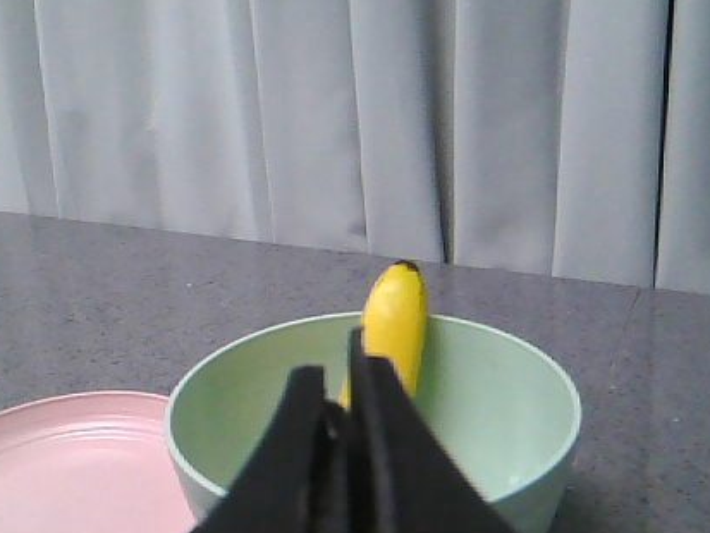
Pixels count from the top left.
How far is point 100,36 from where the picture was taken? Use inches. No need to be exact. 37 inches.
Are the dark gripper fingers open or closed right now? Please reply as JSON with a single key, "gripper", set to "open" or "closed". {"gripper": "closed"}
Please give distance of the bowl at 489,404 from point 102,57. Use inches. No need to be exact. 27 inches.
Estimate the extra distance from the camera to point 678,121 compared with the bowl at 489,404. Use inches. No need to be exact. 10 inches.
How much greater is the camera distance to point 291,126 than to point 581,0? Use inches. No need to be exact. 6 inches.
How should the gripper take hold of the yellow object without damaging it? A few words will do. Gently, around its middle.
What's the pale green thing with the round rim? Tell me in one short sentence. It's a pale green bowl.
